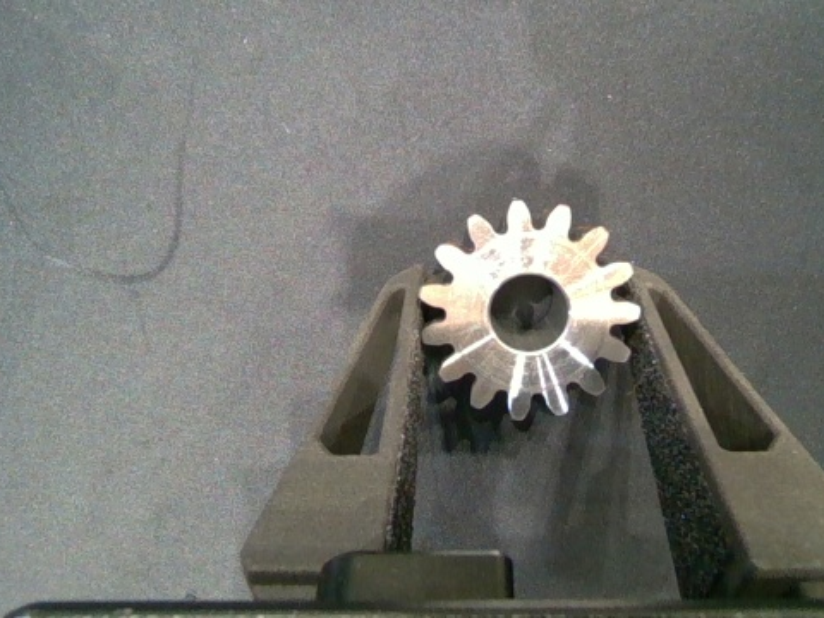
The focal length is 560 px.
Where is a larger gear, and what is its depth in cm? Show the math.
Pixel: (508, 282)
Opposite edges: (516, 201), (540, 393)
Size in pixels = √((540 − 516)² + (393 − 201)²) = 193 px
Actual size ≈ 3.6 cm
Depth = focal length × actual size / size in pixels = 560 × 3.6 / 193 = 10.4 cm
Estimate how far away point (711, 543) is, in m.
0.072
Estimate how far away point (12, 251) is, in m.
0.129
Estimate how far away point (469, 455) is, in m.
0.136
